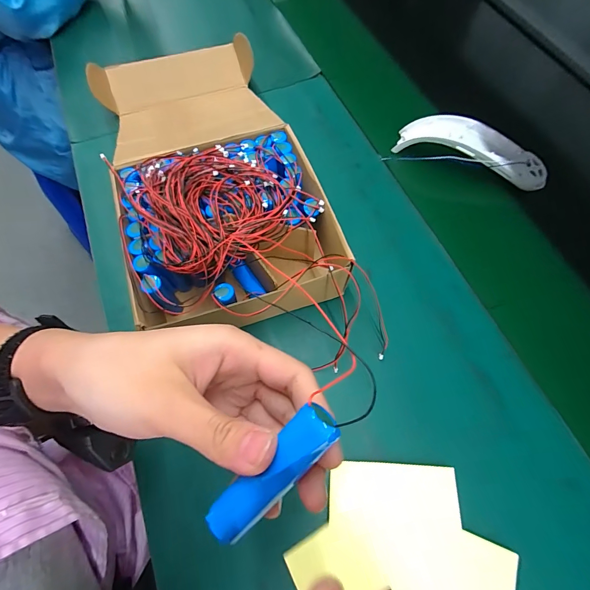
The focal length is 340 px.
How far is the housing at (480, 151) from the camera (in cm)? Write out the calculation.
Edges: (400, 129), (547, 172)
Actual span ≈ 20.3 cm
Apparent span = √((547 − 400)² + (172 − 129)²) = 153 px
Distance = focal length × actual span / apparent span = 340 × 20.3 / 153 = 45.1 cm
